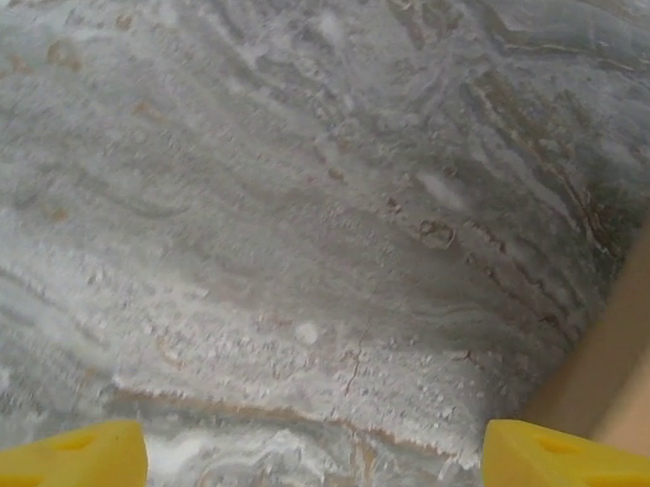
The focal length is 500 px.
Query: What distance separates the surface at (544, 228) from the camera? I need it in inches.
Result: 12.1 in
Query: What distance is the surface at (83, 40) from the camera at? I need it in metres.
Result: 0.229 m
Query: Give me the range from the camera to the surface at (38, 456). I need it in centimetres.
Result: 7.2 cm
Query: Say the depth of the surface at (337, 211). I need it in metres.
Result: 0.256 m
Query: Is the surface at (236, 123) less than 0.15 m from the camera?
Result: no
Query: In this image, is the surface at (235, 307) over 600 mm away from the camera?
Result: no
